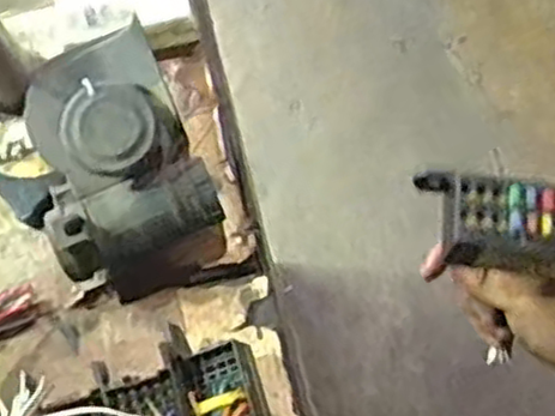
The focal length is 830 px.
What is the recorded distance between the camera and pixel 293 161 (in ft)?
5.12

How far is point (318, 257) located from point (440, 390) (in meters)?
0.32

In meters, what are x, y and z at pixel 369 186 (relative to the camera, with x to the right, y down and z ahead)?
(0.172, -0.040, 1.545)

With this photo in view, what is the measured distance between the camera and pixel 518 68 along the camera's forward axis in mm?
1512

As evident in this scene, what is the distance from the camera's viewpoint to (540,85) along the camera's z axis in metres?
1.50

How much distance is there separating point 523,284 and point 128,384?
0.872ft

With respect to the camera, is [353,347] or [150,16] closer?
[150,16]

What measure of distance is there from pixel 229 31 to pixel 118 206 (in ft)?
3.59

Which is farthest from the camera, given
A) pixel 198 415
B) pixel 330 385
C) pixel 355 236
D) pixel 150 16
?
pixel 355 236

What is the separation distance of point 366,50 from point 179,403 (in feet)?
3.60

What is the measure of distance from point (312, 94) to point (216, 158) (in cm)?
98.3

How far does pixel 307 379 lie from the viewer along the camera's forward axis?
137.9cm

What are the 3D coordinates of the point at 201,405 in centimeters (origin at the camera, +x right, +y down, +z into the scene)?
(-4.8, 12.6, 53.1)

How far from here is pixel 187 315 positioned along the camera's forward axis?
23.42 inches

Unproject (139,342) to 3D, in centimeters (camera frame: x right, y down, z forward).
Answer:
(-9.6, 9.4, 58.4)

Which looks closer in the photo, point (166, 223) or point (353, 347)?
point (166, 223)

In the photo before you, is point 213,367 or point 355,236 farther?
point 355,236

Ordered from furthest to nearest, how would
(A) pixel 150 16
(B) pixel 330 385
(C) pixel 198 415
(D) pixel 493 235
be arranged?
1. (B) pixel 330 385
2. (A) pixel 150 16
3. (C) pixel 198 415
4. (D) pixel 493 235

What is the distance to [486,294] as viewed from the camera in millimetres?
469

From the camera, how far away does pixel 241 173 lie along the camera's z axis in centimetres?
62.0

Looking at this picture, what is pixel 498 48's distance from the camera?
1520 mm

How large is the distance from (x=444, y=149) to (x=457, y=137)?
0.03m

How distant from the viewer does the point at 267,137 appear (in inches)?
61.58
